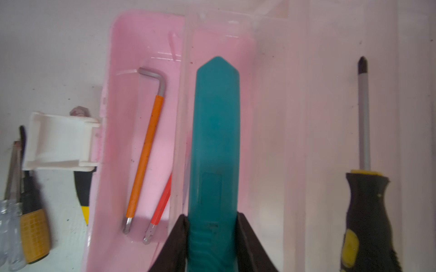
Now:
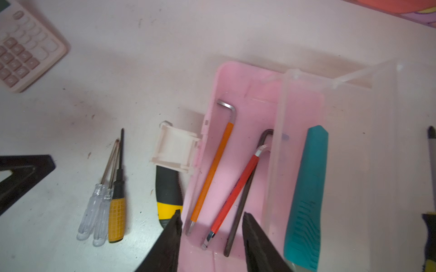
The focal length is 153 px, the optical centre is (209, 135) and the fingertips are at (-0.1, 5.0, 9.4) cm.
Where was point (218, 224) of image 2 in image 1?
[158, 214]
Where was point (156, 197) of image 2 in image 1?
[79, 200]
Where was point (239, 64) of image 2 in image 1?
[142, 14]
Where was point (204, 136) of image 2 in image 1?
[104, 120]
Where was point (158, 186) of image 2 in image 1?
[79, 188]
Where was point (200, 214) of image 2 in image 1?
[138, 207]
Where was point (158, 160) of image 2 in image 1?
[41, 163]
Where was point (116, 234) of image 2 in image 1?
[34, 253]
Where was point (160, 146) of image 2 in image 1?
[39, 145]
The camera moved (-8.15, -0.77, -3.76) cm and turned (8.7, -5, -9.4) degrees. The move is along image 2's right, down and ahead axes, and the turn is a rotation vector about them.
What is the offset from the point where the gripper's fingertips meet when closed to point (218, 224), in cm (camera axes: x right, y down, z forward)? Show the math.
In image 1: (158, 214)
Lens distortion: small
Corrected for the turn = (158, 214) rotated by (-8.7, 5, 9.4) degrees = (154, 234)
Disparity in x = 154 - 218 = -64 px
Pixels from centre = 154 - 209 = -55 px
Depth = (focal length * move right - pixels from centre * move ahead) / disparity = (153 * (-8.15) - (-55) * (-3.76)) / (-64) = (-1246.95 - 206.8) / (-64) = -1453.75 / (-64) = 22.7 cm
Right of the camera ~ 1.3 cm
Down from the camera ~ 12.3 cm
Offset = (right, down, depth) - fingertips = (1.3, 12.3, 22.7) - (-0.1, 5.0, 9.4) = (1.4, 7.3, 13.3) cm
Would closing now pinch that exact spot? no
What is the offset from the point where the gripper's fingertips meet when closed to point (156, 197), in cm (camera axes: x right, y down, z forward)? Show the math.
In image 1: (79, 200)
Lens distortion: small
Corrected for the turn = (79, 200) rotated by (-8.7, 5, 9.4) degrees = (83, 202)
Disparity in x = 83 - 156 = -73 px
Pixels from centre = 83 - 209 = -126 px
Depth = (focal length * move right - pixels from centre * move ahead) / disparity = (153 * (-8.15) - (-126) * (-3.76)) / (-73) = (-1246.95 - 473.76) / (-73) = -1720.71 / (-73) = 23.6 cm
Right of the camera ~ -8.2 cm
Down from the camera ~ 8.9 cm
Offset = (right, down, depth) - fingertips = (-8.2, 8.9, 23.6) - (-0.1, 5.0, 9.4) = (-8.1, 3.9, 14.2) cm
Would closing now pinch that exact spot? no
